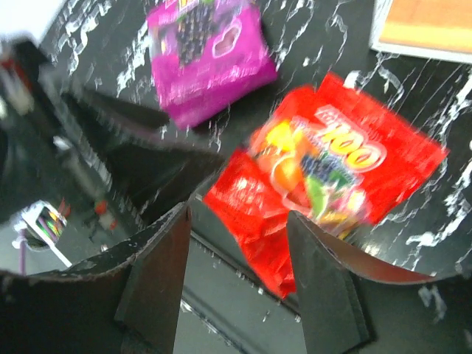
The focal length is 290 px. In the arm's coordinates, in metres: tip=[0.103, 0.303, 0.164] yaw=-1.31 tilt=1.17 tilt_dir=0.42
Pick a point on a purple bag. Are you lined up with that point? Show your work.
Purple bag: pixel (209, 51)
Spot straight below the gripper: (293, 237)
Offset right in the picture ≈ -0.067 m
Offset up in the picture ≈ 0.194 m
Picture right, in the arm's axes = (cos(yaw), sin(yaw)) = (cos(-1.31), sin(-1.31)) = (0.258, -0.966)
Picture up, in the arm's axes = (-sin(yaw), cos(yaw)) = (0.966, 0.258)
Move = offset right · picture right + offset up · picture up = -0.067 · (0.258, -0.966) + 0.194 · (0.966, 0.258) = (0.170, 0.115) m
New position = tip + move = (0.103, 0.303) + (0.170, 0.115) = (0.273, 0.418) m
Length of the move = √(0.170² + 0.115²) = 0.205 m
Lined up (within 0.02 m)? 0.205 ≥ 0.02, so no
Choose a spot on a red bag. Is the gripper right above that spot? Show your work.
Red bag: pixel (335, 158)
Spot straight below the gripper: (293, 237)
Offset right in the picture ≈ 0.049 m
Offset up in the picture ≈ 0.055 m
Picture right, in the arm's axes = (cos(yaw), sin(yaw)) = (cos(-1.31), sin(-1.31)) = (0.258, -0.966)
Picture up, in the arm's axes = (-sin(yaw), cos(yaw)) = (0.966, 0.258)
Move = offset right · picture right + offset up · picture up = 0.049 · (0.258, -0.966) + 0.055 · (0.966, 0.258) = (0.066, -0.033) m
New position = tip + move = (0.103, 0.303) + (0.066, -0.033) = (0.169, 0.270) m
Length of the move = √(0.066² + (-0.033)²) = 0.074 m
Lined up (within 0.02 m)? 0.074 ≥ 0.02, so no
